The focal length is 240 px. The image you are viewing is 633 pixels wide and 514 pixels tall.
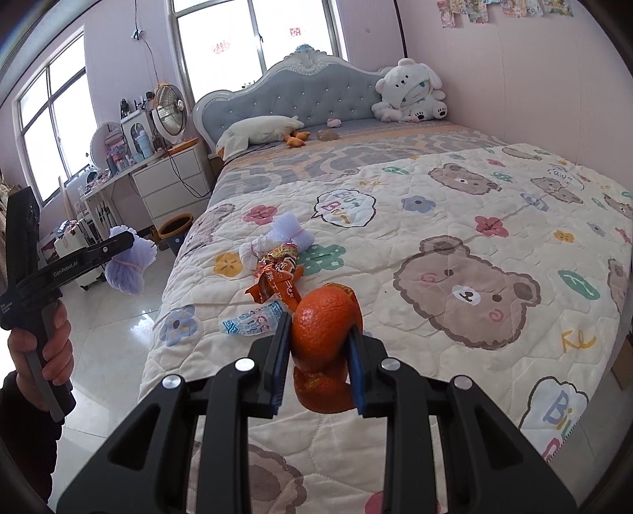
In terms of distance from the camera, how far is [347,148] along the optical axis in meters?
1.127

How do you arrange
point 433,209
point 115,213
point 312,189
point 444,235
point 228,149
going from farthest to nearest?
1. point 115,213
2. point 228,149
3. point 312,189
4. point 433,209
5. point 444,235

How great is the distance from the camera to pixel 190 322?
0.318 m

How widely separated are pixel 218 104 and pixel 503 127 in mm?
2174

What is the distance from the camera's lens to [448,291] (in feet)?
1.006

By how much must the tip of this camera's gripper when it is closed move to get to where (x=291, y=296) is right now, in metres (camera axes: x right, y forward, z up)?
(-0.036, 0.184, -0.015)

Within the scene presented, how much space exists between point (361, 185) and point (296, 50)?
178.9cm

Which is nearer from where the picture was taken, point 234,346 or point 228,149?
point 234,346

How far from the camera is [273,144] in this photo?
1494 millimetres

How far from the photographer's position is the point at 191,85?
1.581 m

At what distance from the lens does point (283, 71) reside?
1568 mm

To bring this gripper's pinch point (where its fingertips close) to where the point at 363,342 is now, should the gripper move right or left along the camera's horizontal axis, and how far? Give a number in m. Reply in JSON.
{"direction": "right", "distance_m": 0.018}

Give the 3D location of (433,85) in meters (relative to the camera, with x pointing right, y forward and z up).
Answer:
(0.948, 1.463, 1.415)

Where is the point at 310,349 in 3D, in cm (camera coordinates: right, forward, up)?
(-0.3, 9.9, -4.0)

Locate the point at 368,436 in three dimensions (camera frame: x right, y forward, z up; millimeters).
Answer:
(47, 179, -168)

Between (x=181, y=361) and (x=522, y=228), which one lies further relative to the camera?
(x=522, y=228)

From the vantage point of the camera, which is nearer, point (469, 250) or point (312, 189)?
point (469, 250)

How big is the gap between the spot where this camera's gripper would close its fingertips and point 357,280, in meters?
0.236

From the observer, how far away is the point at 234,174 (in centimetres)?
102.7

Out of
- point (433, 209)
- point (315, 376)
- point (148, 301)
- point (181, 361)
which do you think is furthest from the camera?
point (148, 301)

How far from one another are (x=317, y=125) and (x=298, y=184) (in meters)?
1.429

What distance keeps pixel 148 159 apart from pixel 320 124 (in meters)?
1.440

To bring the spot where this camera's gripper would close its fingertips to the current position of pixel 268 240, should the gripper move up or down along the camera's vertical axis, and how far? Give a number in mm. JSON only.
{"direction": "up", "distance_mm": 63}

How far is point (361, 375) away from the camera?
0.077 meters

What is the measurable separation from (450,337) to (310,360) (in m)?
0.228

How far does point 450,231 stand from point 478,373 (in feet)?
0.948

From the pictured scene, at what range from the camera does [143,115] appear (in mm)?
1383
